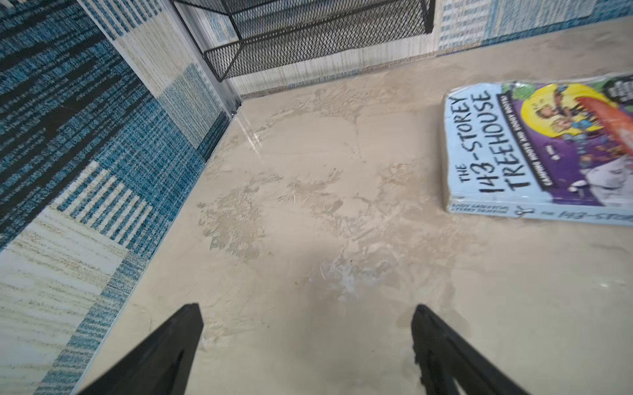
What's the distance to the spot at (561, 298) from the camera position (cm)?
15.0 centimetres
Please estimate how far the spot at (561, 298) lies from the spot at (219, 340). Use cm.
26.4 centimetres
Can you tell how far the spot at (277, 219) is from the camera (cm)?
26.6 centimetres
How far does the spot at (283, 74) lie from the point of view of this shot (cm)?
48.3 centimetres
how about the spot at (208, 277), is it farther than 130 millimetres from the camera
yes
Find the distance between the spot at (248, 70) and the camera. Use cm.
36.7 centimetres
